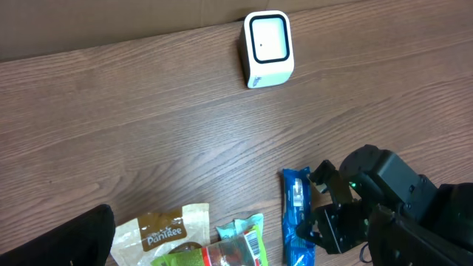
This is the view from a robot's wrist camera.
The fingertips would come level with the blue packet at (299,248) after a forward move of 0.224 m.
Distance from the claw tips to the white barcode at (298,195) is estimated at 0.373 m.
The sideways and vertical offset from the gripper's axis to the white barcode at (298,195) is 0.111 m to the right and 0.225 m down.
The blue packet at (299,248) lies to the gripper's right.
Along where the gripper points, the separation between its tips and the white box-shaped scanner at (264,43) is 0.399 m.
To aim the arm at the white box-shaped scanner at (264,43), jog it 0.049 m to the right and 0.026 m up.
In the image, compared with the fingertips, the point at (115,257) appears lower.
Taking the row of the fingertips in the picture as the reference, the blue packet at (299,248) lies below it.
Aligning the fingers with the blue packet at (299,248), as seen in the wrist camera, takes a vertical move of 0.302 m down.
